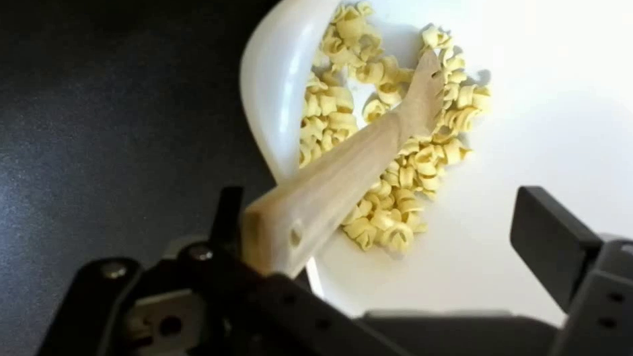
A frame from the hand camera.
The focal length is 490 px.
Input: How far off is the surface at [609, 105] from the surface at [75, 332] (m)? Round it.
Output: 0.35 metres
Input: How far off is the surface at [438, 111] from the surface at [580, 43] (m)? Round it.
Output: 0.10 metres
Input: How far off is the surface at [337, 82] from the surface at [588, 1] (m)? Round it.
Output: 0.16 metres
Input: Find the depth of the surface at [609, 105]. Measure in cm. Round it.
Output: 34 centimetres
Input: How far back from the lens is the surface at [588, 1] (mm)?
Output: 311 millimetres
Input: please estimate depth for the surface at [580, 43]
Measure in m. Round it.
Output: 0.33 metres
